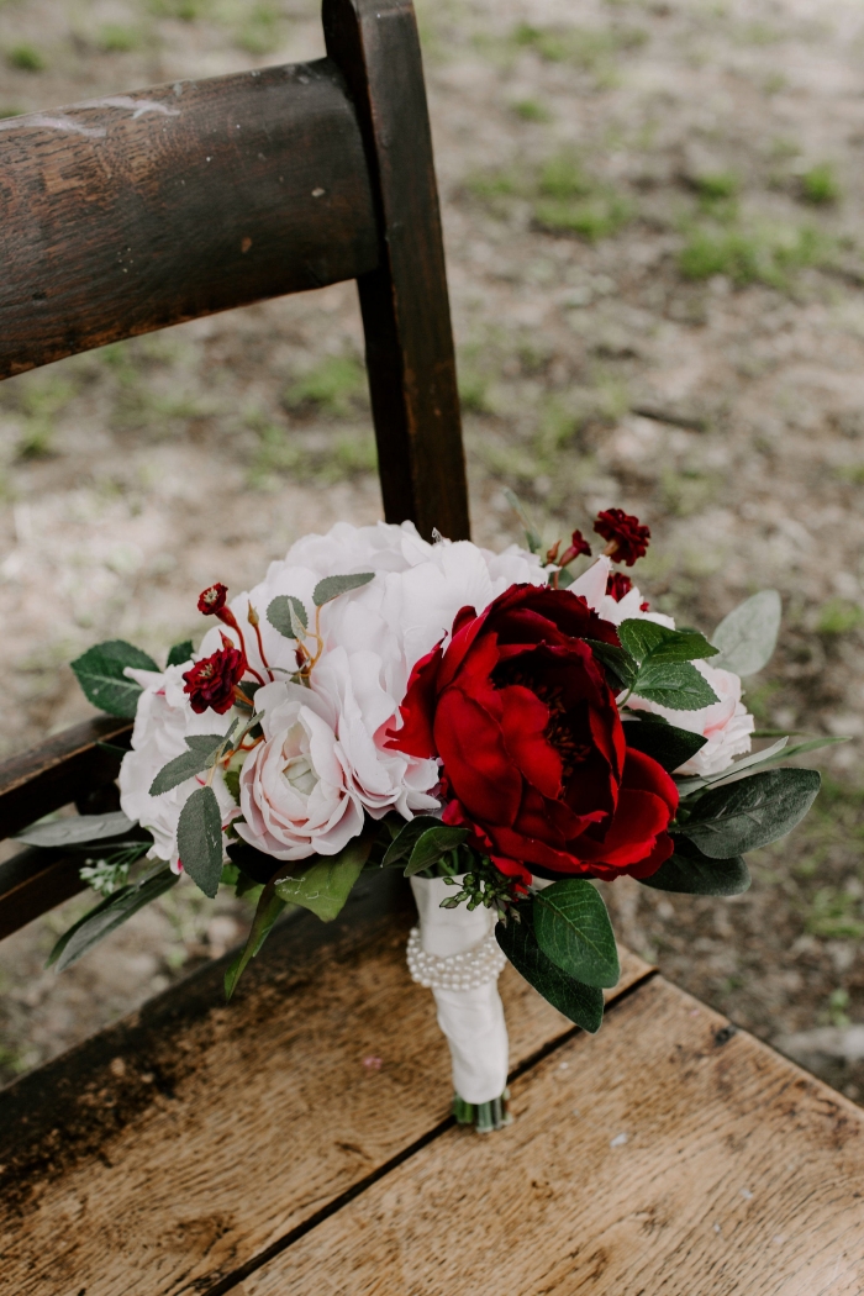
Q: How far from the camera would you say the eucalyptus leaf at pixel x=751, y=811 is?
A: about 712 mm
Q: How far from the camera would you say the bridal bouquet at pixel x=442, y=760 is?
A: about 660 mm
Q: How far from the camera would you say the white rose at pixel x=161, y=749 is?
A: about 724 mm
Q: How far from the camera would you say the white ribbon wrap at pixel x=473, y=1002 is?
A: about 819 mm
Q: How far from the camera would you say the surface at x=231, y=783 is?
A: about 700 mm
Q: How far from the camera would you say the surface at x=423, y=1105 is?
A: about 883 mm
